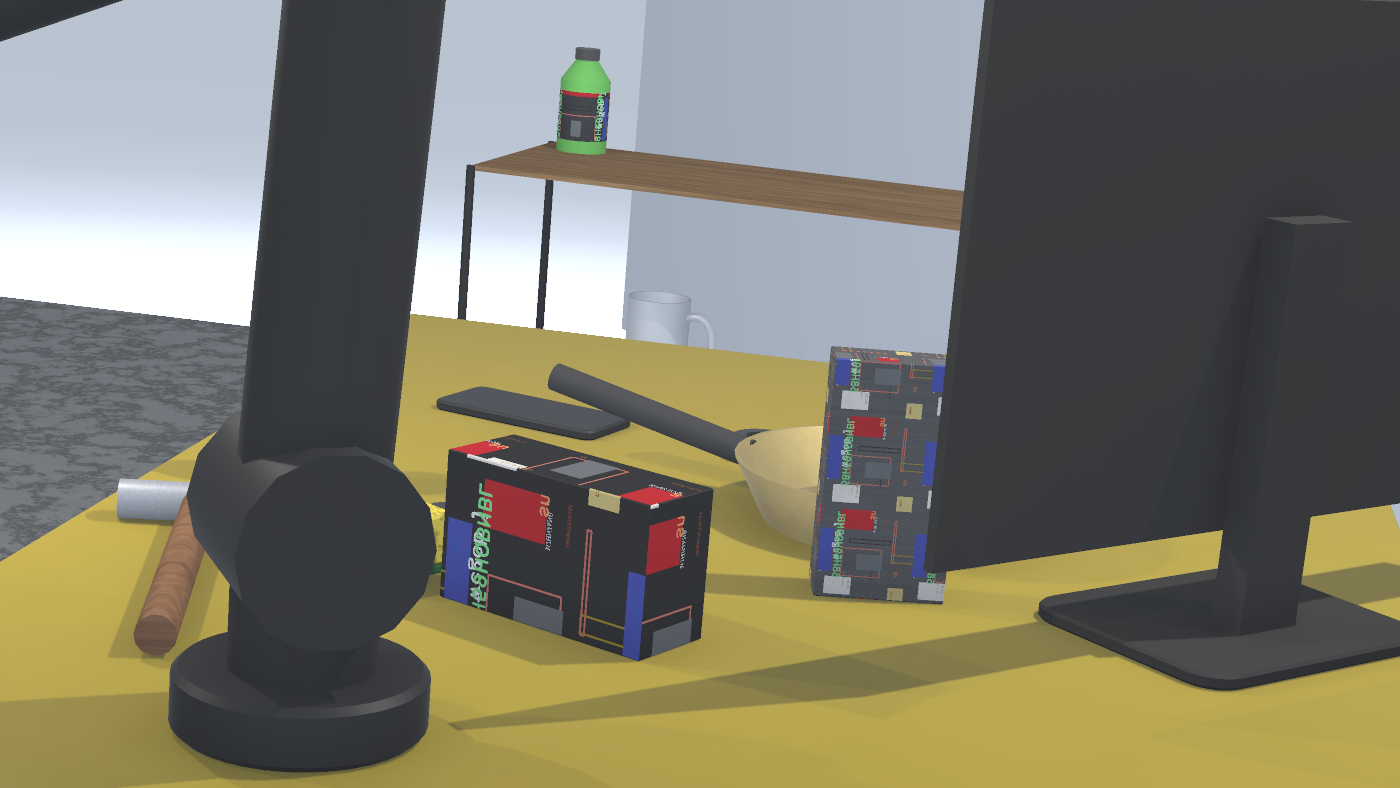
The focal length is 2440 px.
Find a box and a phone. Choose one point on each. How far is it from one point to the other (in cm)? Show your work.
Box: pixel (877, 476), depth ~ 160.1 cm
Phone: pixel (533, 413), depth ~ 201.5 cm
Difference in the image plane ~ 25.7 cm
Depth difference = 201.5 - 160.1 = 41.4 cm
Straight-line distance = sqrt(difference in the image plane**2 + depth difference**2) = sqrt(25.7**2 + 41.4**2) = 48.7 cm
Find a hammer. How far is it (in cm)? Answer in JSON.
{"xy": [172, 563], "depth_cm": 149.2}
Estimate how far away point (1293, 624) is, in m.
1.607
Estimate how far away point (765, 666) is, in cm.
147.4
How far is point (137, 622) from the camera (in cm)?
140.0
